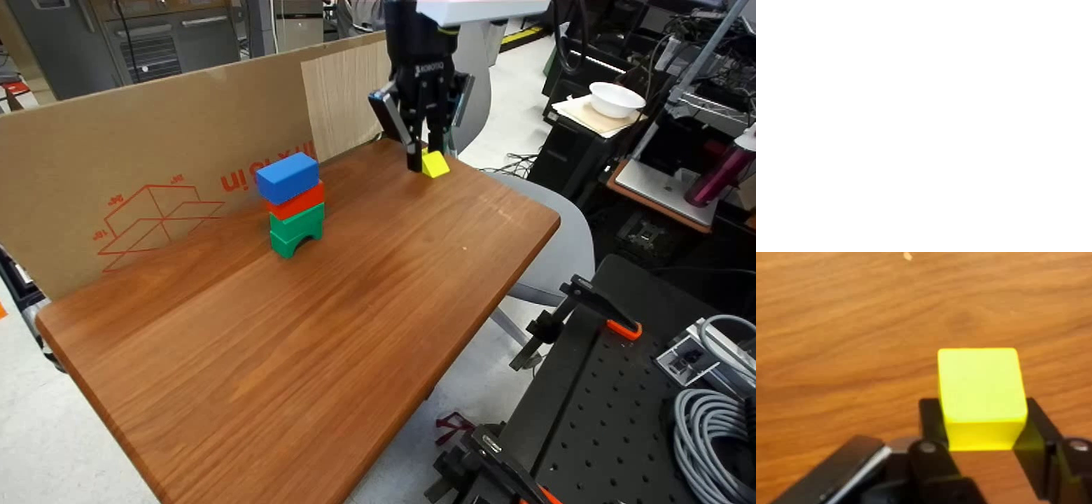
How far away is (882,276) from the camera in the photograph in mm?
268

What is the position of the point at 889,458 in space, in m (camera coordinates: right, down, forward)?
(-0.010, 0.024, 0.127)

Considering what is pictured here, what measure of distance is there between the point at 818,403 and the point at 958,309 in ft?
0.345

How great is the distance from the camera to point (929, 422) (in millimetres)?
147

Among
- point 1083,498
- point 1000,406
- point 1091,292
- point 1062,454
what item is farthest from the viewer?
point 1091,292

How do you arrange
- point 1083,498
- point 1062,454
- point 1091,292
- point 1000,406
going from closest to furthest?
point 1083,498
point 1062,454
point 1000,406
point 1091,292

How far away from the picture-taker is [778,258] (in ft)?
0.875

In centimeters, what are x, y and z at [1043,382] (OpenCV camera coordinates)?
(7.4, 0.3, 27.3)

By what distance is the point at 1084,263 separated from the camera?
26.7 centimetres

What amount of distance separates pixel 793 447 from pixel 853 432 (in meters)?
0.040

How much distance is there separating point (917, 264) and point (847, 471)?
18.2 centimetres

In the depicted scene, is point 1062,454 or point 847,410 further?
point 847,410

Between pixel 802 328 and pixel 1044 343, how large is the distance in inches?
5.90

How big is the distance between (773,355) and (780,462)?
0.224ft

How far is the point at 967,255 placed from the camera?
0.875 ft

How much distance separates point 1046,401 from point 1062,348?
0.111ft

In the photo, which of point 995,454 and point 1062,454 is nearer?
point 1062,454

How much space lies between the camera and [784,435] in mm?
275

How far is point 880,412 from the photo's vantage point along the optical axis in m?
0.274

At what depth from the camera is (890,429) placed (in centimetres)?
27.5

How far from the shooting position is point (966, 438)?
0.515 feet

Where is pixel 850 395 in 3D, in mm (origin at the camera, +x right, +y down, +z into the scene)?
(-46, 11, 274)

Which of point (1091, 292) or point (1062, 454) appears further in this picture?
point (1091, 292)
